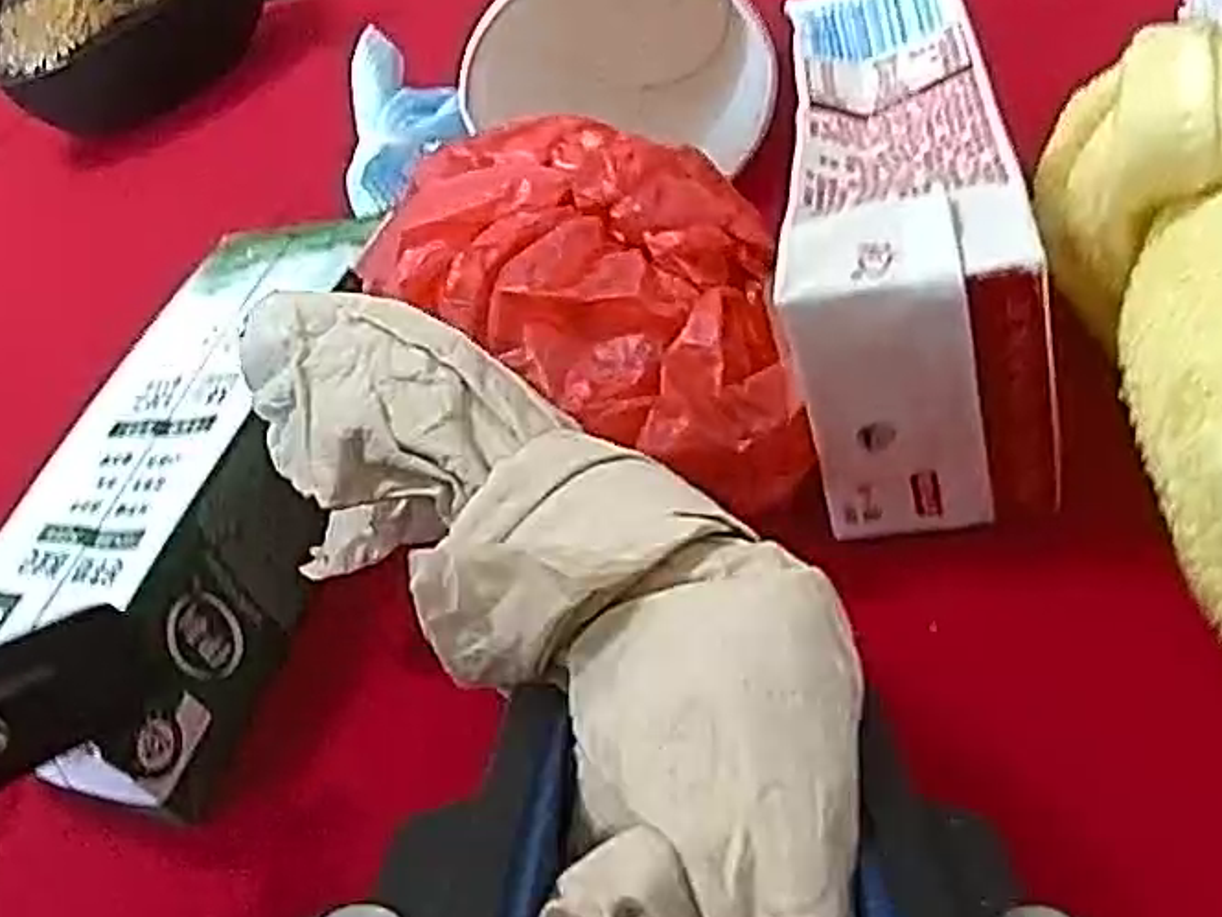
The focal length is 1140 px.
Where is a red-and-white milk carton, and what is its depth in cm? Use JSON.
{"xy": [915, 302], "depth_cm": 14.5}
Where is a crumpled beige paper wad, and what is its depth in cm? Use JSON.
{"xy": [639, 634], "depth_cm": 10.7}
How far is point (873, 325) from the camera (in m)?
0.15
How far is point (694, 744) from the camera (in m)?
0.09
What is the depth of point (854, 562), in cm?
17.7
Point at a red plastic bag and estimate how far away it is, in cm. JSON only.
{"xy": [621, 302], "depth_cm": 17.0}
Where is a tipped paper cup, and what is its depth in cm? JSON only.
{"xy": [621, 63], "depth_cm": 25.1}
